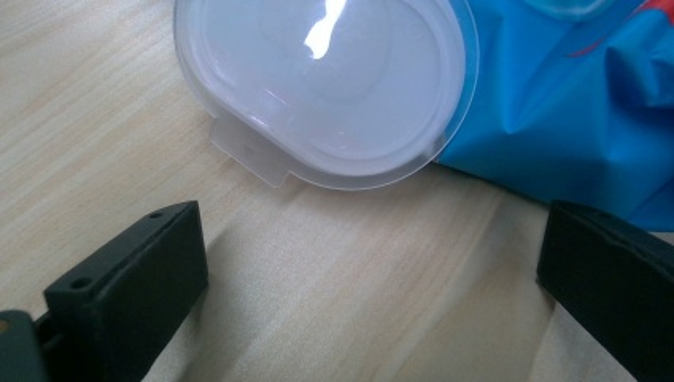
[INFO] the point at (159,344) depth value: 3 inches
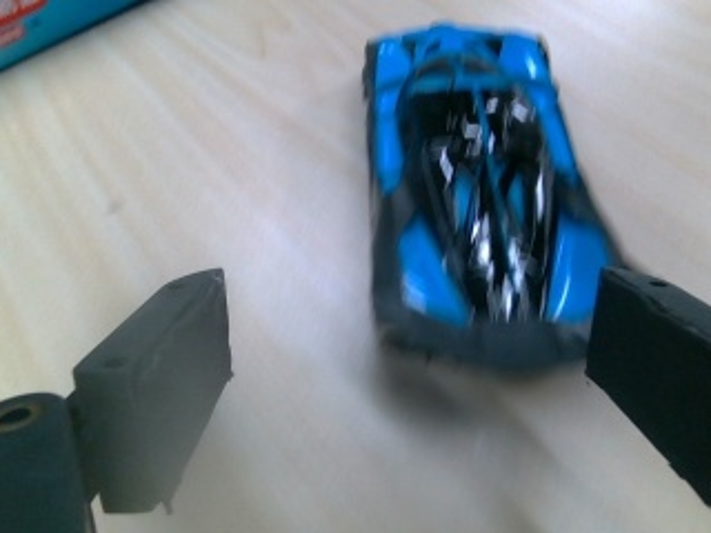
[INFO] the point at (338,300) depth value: 6 inches
